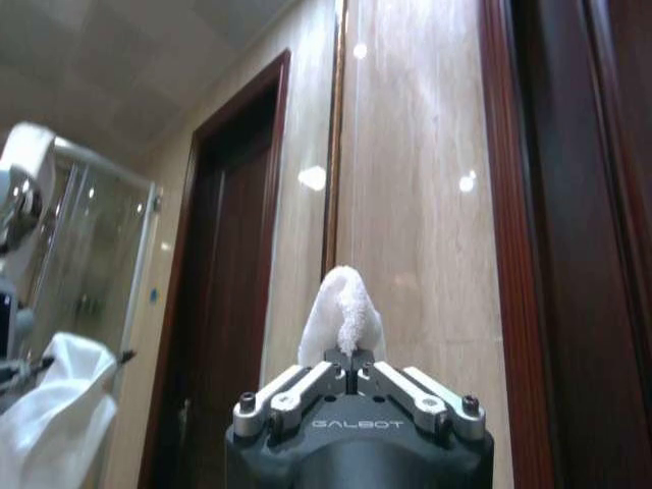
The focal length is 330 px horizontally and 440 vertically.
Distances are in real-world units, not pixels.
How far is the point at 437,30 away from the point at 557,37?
0.275m

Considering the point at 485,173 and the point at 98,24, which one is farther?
the point at 98,24

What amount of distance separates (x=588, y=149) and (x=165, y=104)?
1.874 meters

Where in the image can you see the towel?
(343, 322)

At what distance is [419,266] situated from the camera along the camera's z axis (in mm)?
765

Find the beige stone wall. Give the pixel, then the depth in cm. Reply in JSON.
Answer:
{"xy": [417, 204], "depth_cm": 80.5}

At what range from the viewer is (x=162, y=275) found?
5.207 ft

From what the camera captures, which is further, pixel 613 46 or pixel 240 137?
pixel 240 137

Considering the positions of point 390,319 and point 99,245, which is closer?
point 390,319

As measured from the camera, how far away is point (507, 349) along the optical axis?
59.7cm

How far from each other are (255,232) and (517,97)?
0.946 m

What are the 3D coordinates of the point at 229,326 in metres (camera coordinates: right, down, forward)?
(-0.394, 0.229, 1.275)

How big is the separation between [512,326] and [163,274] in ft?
4.922

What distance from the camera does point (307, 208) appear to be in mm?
1008

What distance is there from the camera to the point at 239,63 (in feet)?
5.100

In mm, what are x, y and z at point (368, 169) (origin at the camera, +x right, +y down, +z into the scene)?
(102, -163, 929)

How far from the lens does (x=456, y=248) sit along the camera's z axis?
0.719 metres

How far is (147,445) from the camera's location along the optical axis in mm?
1366

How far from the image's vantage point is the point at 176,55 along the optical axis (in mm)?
1584
